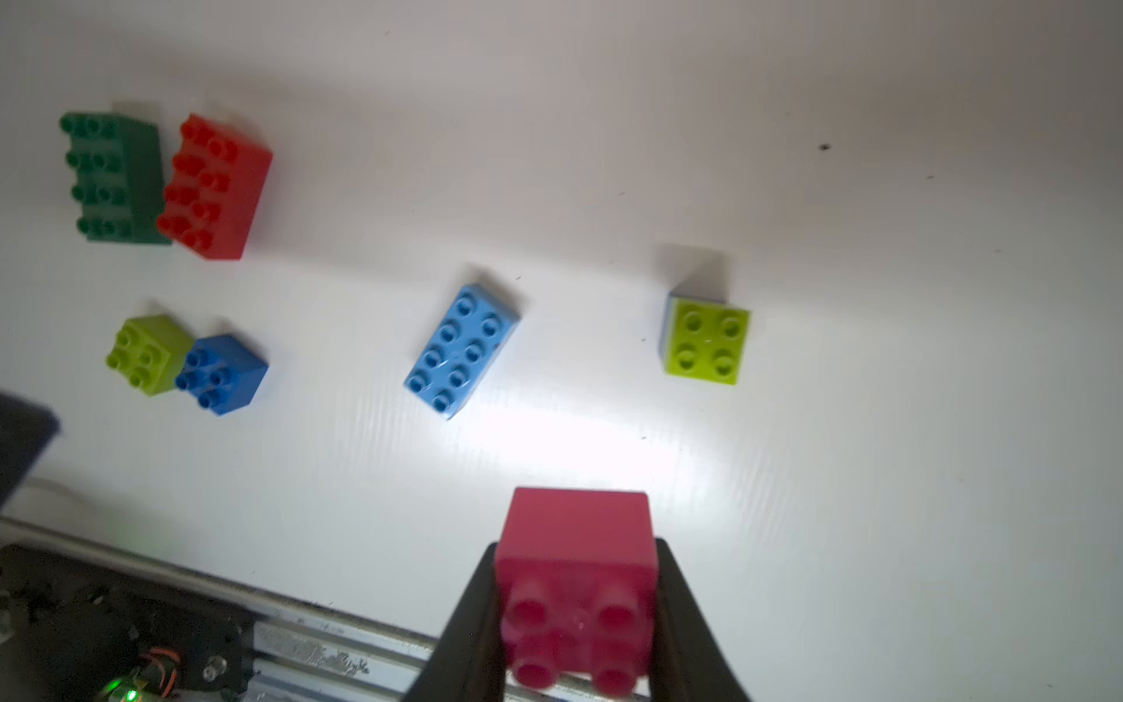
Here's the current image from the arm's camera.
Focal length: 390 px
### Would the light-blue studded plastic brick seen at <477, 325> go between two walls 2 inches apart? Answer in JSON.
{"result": true}

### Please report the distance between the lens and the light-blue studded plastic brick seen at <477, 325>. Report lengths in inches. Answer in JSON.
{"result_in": 8.1}

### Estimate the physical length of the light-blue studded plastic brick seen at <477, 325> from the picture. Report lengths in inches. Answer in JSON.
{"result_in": 2.6}

